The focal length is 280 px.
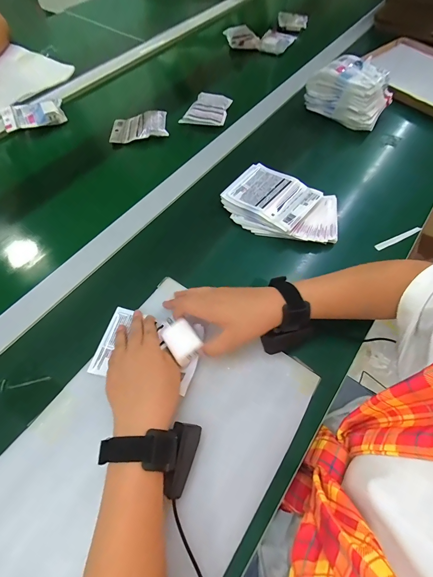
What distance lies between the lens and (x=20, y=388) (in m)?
0.37

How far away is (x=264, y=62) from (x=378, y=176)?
555 mm

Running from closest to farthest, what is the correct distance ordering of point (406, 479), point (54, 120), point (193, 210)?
point (406, 479) → point (193, 210) → point (54, 120)

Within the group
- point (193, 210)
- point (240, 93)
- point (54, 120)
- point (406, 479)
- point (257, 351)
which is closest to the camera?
point (406, 479)

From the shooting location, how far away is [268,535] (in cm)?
37.4

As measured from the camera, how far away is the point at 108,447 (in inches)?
11.03

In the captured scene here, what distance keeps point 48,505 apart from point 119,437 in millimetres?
153

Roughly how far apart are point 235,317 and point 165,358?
0.10 metres

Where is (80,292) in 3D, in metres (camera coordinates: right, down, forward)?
(-0.318, 0.008, 0.655)

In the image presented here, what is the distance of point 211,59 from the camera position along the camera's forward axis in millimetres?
1233

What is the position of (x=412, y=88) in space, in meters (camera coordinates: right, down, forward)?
(0.662, -0.679, 0.949)

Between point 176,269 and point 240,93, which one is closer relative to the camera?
point 176,269

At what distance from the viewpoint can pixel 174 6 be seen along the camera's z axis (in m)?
1.32

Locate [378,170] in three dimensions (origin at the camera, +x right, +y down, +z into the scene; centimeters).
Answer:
(42.2, -30.8, 73.3)

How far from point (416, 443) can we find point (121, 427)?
0.871ft

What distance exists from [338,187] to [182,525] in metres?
0.92

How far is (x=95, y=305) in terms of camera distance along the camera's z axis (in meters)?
0.67

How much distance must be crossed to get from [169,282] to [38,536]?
1.112 feet

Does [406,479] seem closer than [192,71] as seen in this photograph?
Yes

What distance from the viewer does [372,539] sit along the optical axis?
0.20 m

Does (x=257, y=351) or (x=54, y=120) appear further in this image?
(x=54, y=120)

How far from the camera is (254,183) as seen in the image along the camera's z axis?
0.52m

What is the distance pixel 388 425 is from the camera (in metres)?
0.28
